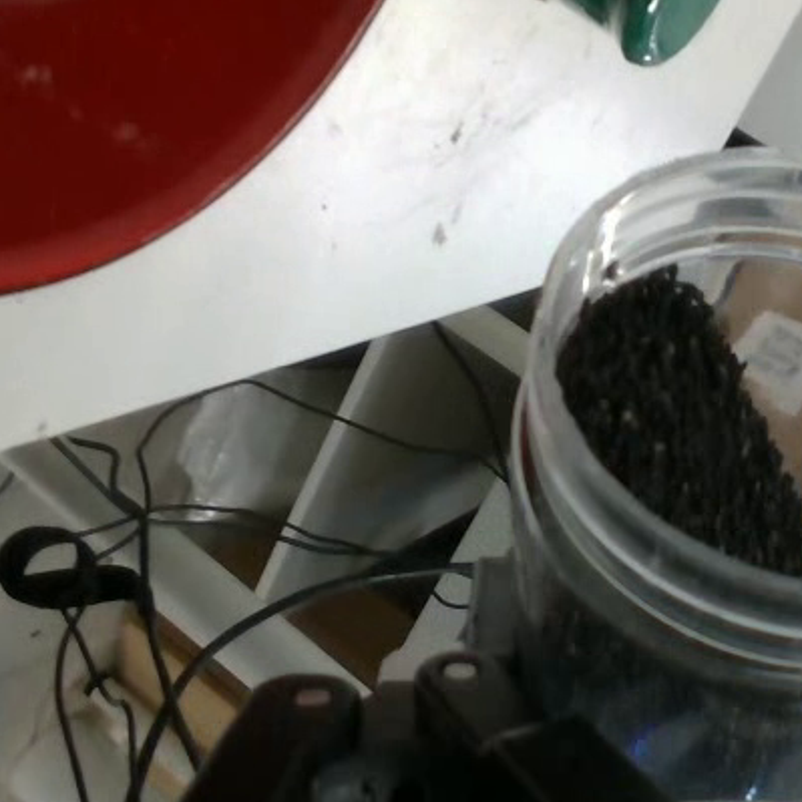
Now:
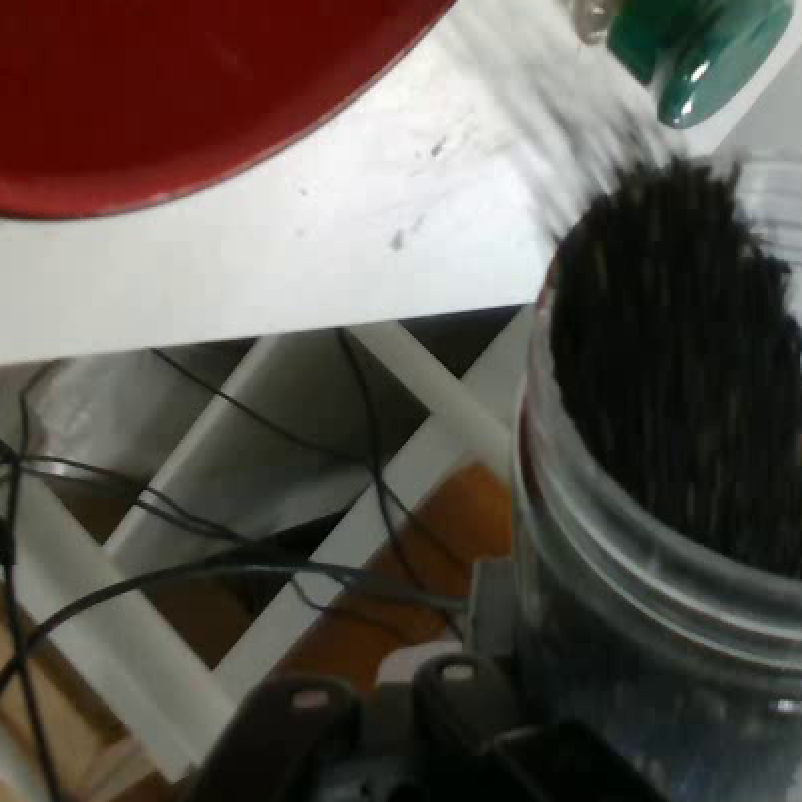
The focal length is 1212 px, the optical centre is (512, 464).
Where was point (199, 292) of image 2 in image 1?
[245, 324]
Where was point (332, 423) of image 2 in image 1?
[452, 424]
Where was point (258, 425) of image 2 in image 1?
[378, 441]
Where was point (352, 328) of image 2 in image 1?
[449, 328]
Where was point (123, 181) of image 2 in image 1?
[88, 233]
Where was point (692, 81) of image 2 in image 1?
[649, 12]
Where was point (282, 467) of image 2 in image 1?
[412, 475]
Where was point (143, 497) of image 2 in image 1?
[285, 527]
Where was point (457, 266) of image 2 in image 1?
[509, 248]
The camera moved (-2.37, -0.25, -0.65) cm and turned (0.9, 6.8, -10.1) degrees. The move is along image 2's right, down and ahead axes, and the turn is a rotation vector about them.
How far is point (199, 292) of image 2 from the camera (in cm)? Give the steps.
Match in image 1: (245, 324)
Lens distortion: small
With the camera's turn undone = (245, 324) rotated by (-0.9, -6.8, 10.1) degrees = (119, 280)
Parallax in x = 119 - 199 = -80 px
Pixels from centre = 119 - 512 = -393 px
Depth = (focal length * move right - pixels from centre * move ahead) / parallax = (1212 * (-2.37) - (-393) * (-0.65)) / (-80) = (-2872.44 - 255.45) / (-80) = -3127.89 / (-80) = 39.1 cm
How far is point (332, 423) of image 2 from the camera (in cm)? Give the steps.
Match in image 1: (452, 424)
Lens distortion: small
With the camera's turn undone = (452, 424) rotated by (-0.9, -6.8, 10.1) degrees = (313, 420)
Parallax in x = 313 - 332 = -19 px
Pixels from centre = 313 - 512 = -199 px
Depth = (focal length * move right - pixels from centre * move ahead) / parallax = (1212 * (-2.37) - (-199) * (-0.65)) / (-19) = (-2872.44 - 129.35) / (-19) = -3001.79 / (-19) = 158.0 cm
